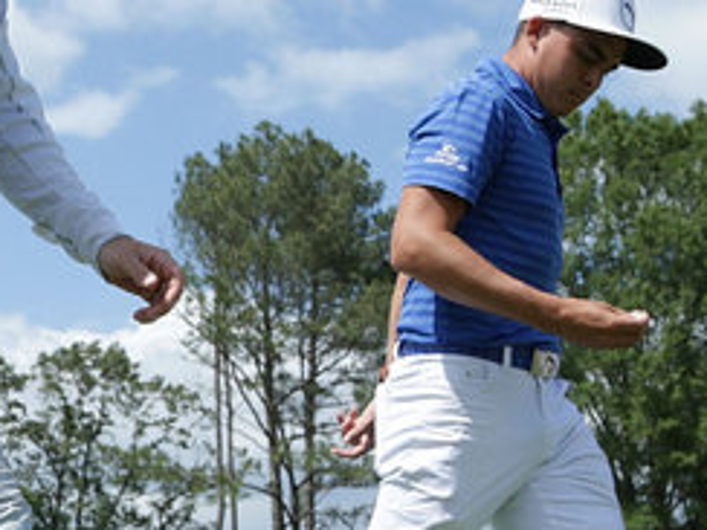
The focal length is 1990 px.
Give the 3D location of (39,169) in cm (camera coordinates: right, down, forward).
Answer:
(-66, -20, 415)

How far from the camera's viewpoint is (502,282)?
501cm

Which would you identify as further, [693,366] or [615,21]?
[693,366]

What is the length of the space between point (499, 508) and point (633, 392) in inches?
1946

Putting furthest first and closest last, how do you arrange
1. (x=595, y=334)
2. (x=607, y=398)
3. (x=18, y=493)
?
(x=607, y=398), (x=595, y=334), (x=18, y=493)

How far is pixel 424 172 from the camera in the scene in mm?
5284

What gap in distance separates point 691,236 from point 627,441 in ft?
19.6

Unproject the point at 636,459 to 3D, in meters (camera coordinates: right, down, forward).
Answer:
(7.51, 5.20, 54.98)

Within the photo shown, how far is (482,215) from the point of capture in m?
5.46

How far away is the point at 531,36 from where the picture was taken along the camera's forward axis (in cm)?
568

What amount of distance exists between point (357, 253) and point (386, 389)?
169 feet

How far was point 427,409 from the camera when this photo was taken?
537 centimetres

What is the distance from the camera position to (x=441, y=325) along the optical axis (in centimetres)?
540

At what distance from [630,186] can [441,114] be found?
5235 cm

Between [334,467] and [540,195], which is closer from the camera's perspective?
[540,195]

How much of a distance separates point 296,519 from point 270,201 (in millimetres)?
9041

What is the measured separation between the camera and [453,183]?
17.2 ft

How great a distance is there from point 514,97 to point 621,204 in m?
52.2

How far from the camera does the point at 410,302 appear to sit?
18.2 ft

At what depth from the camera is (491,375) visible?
5367 millimetres

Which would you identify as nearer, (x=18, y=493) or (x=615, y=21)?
(x=18, y=493)

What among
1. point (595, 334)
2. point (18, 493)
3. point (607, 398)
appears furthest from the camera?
point (607, 398)

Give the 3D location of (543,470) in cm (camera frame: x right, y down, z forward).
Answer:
(51, 56, 550)
